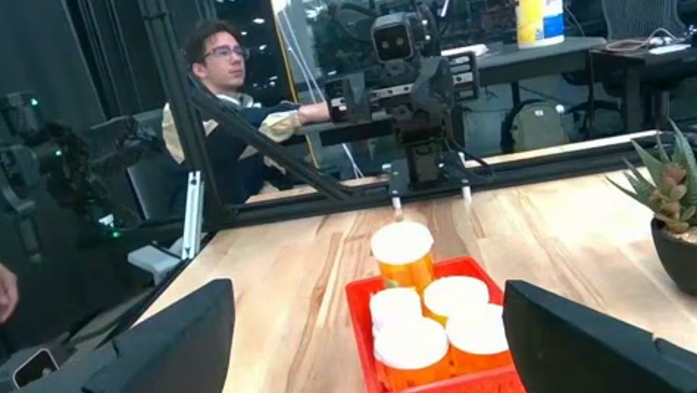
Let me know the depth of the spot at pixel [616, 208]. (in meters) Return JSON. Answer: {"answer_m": 0.592}
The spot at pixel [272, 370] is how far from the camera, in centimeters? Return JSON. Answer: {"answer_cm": 41.1}
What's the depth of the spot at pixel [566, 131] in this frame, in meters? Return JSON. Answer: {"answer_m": 3.490}
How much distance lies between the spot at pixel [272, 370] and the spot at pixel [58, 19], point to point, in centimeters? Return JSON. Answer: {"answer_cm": 244.2}
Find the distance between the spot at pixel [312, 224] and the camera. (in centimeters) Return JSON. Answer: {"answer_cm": 76.0}
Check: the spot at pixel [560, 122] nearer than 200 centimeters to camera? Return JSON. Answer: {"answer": false}
